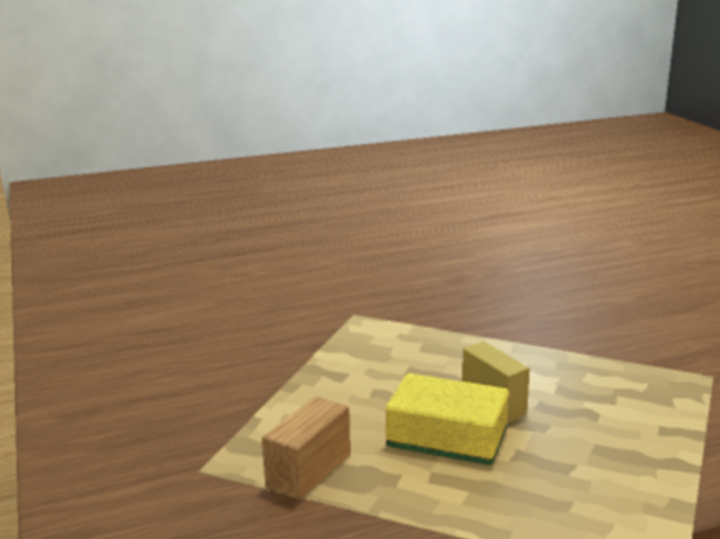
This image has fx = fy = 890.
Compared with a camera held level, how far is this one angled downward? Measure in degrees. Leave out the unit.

23

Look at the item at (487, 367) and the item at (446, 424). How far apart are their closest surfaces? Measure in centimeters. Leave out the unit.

0.5

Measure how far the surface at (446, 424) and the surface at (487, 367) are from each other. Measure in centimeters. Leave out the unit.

8.4

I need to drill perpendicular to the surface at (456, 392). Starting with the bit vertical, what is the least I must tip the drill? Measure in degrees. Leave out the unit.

0

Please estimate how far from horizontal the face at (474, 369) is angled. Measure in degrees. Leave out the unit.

90

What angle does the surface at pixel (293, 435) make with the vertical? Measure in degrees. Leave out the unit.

89

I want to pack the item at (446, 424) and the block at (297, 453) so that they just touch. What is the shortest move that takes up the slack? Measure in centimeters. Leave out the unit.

3.2

